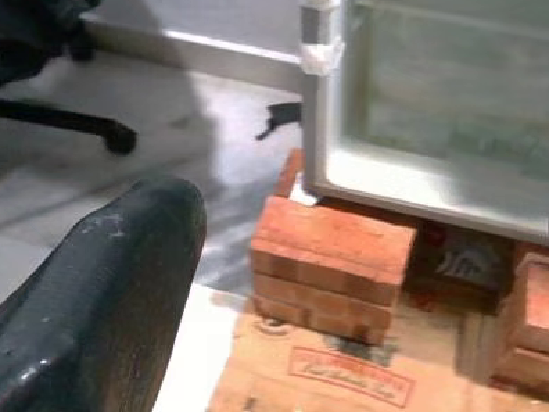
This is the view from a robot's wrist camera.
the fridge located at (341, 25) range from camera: 55.3 centimeters
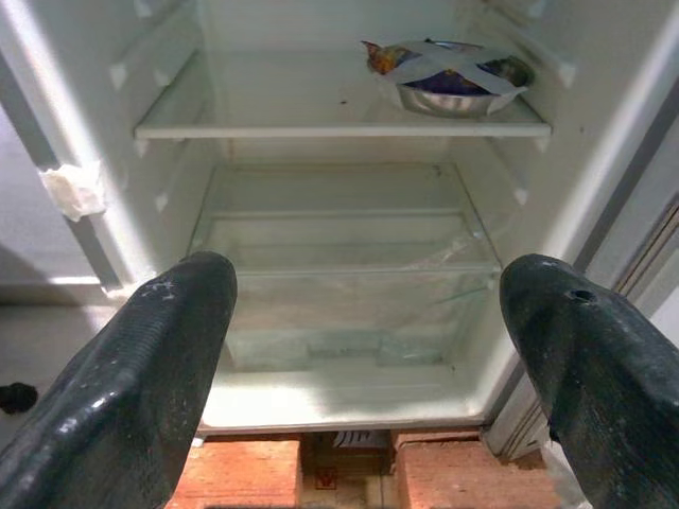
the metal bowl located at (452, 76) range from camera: 39.5 centimeters
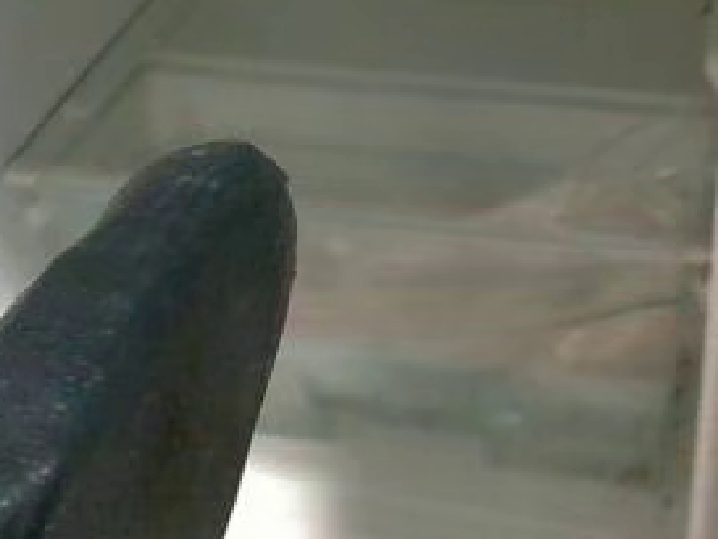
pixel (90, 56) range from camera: 65.4 centimeters
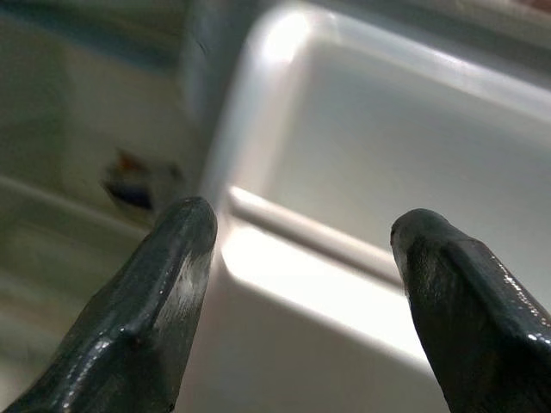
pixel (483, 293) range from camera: 6.1 centimeters
